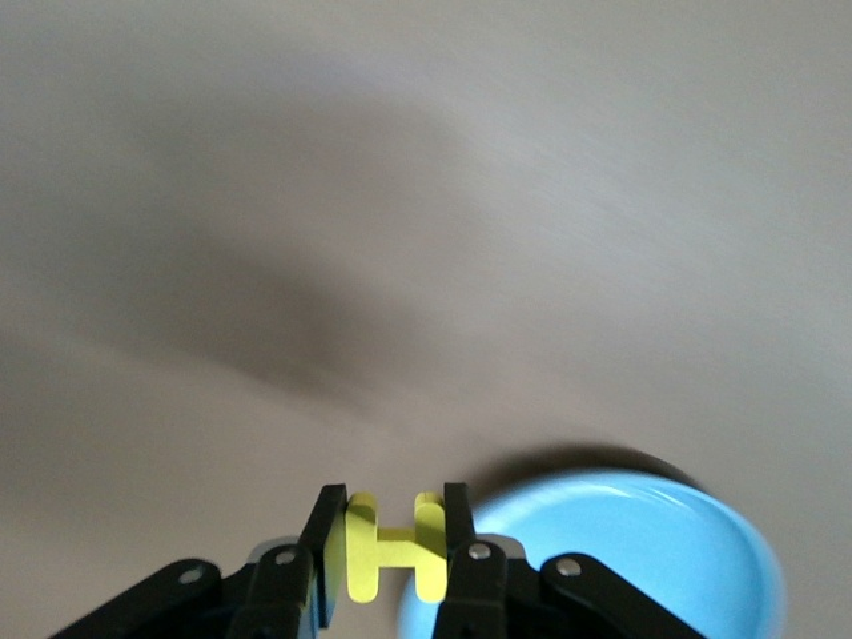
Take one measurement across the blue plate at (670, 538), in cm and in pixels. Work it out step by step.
Real span ~ 15.7 cm
Edges: (516, 488), (784, 596)
Span in pixels = sqrt((784 - 516)**2 + (596 - 488)**2) = 289 px
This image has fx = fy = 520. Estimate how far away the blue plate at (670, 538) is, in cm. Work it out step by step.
Depth = focal length * real span / span in pixels = 520 * 15.7 / 289 = 28.2 cm
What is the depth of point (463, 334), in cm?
24.1
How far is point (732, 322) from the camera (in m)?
0.243
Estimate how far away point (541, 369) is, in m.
0.247
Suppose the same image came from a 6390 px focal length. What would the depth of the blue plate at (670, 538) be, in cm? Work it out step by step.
Depth = focal length * real span / span in pixels = 6390 * 15.7 / 289 = 347.1 cm
